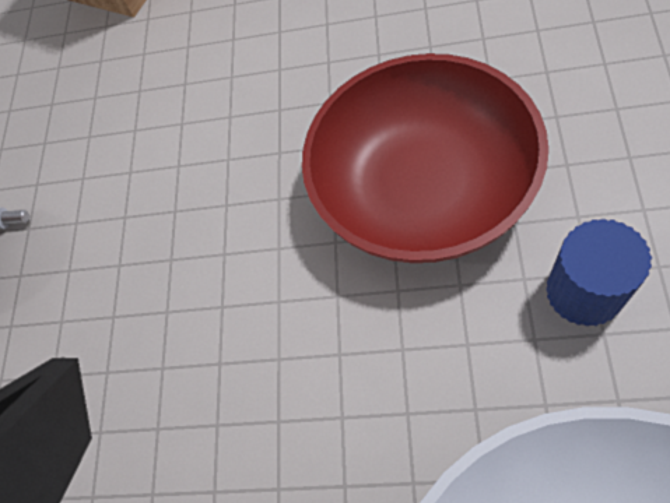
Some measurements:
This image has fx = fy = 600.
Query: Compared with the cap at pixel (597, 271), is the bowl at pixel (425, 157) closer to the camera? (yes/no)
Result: No.
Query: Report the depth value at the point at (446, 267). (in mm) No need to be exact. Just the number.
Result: 216
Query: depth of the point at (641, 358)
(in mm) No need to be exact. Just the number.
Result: 192
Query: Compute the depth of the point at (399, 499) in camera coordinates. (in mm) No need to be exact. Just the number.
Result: 185
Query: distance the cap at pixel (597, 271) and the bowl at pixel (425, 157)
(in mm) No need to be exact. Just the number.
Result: 81
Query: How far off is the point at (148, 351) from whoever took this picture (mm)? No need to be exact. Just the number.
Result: 221
